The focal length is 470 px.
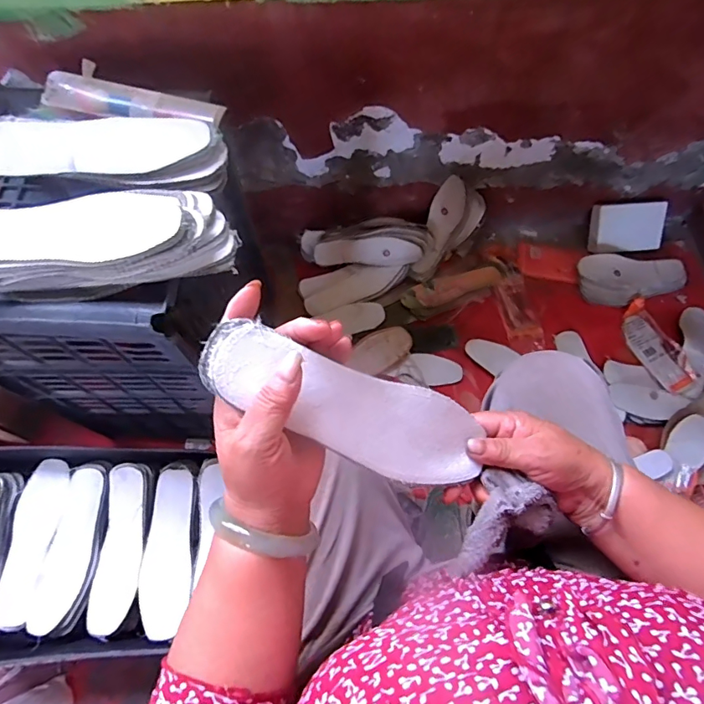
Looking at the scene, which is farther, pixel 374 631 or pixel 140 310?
pixel 140 310

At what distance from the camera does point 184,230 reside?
453 mm

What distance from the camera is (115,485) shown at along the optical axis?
715mm

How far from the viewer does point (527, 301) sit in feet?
3.261

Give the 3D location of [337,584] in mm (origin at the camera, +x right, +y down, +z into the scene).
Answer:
(-12, 207, 410)

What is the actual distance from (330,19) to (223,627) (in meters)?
0.731

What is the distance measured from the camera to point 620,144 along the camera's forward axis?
35.01 inches

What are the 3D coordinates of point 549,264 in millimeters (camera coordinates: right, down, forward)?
(448, -198, 1046)

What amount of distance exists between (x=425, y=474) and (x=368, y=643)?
0.385ft

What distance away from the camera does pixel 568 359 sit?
49.2 centimetres

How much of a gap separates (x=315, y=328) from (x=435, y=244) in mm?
781

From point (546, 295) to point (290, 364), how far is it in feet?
2.803

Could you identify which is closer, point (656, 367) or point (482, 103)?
point (482, 103)

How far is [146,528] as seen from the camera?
26.90 inches

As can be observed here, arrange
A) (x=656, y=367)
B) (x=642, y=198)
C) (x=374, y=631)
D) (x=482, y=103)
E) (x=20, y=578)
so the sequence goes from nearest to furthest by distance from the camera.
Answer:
(x=374, y=631) → (x=20, y=578) → (x=482, y=103) → (x=656, y=367) → (x=642, y=198)

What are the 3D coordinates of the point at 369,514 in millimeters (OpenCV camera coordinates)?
(18, 158, 449)

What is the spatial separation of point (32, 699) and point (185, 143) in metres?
0.835

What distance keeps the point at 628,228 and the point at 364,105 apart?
2.169ft

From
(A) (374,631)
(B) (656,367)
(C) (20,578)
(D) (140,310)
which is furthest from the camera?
(B) (656,367)

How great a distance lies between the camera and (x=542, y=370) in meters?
0.480

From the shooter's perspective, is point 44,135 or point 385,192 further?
point 385,192

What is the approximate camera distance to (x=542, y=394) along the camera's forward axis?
1.524 feet

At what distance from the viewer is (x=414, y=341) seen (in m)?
0.952
